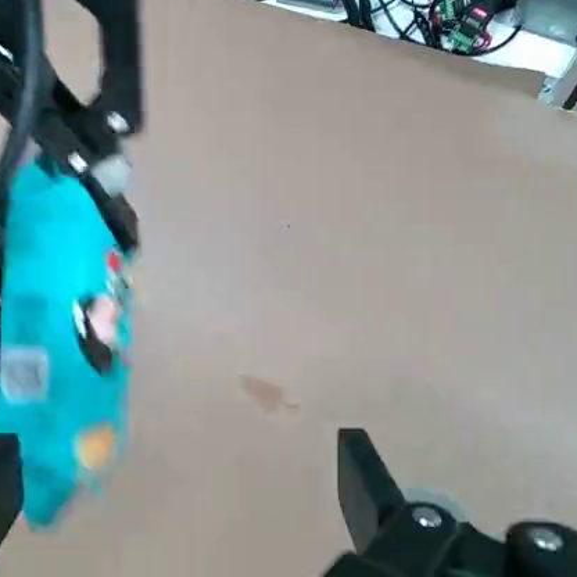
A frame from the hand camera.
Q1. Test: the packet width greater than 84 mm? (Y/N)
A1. N

